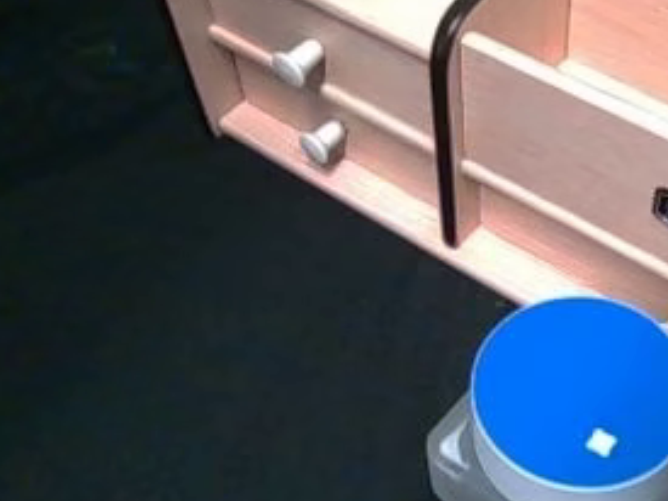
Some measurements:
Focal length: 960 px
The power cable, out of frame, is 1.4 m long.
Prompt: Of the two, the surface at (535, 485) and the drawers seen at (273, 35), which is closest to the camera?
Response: The surface at (535, 485), by the look of it.

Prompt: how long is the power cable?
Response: The power cable is 1.4 m long.

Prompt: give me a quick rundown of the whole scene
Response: A pale wooden unit with silvery knobs and a dark-edged divider runs across the top of the view, over a dark, mostly empty surface. At the bottom right is a round light-grey part with a bright blue face and a small white mark on it.

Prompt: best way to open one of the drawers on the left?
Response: grip its knob and pull straight

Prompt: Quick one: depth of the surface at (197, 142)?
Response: Close to 37.1cm.

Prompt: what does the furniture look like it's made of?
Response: It looks like light-coloured wood or a wood-effect board.

